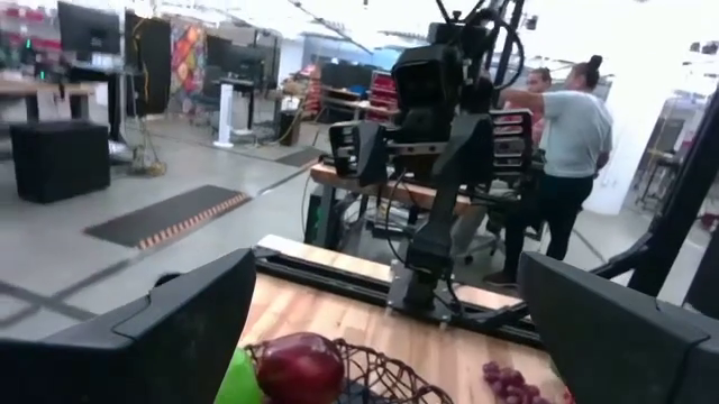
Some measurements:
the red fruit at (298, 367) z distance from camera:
350 mm
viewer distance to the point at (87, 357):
49 mm
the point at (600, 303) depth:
76 mm
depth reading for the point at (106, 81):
3709 mm
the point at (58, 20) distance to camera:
3154 mm
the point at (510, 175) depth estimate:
329 mm
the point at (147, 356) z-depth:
60 mm
